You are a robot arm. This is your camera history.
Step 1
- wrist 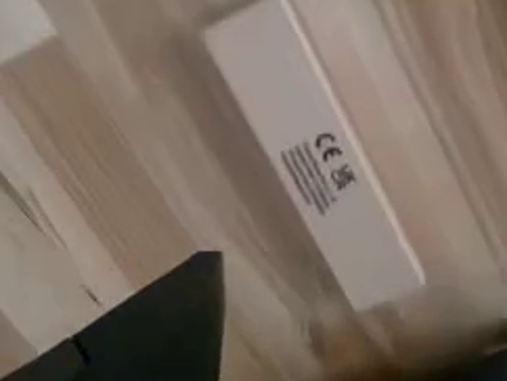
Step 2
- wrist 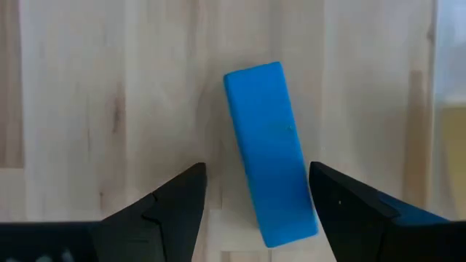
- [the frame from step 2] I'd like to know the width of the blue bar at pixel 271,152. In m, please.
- Around 0.025 meters
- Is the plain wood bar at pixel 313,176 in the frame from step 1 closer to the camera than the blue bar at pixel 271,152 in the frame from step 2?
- No
